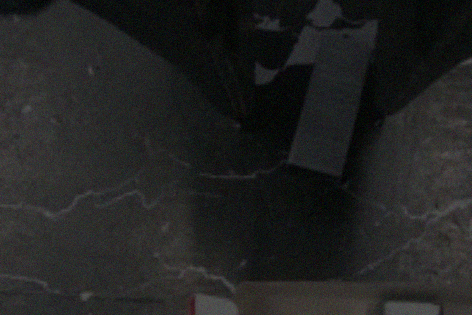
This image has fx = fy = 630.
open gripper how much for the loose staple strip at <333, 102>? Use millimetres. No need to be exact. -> 13
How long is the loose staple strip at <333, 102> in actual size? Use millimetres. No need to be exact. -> 35
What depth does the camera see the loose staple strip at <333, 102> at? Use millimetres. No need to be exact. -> 153
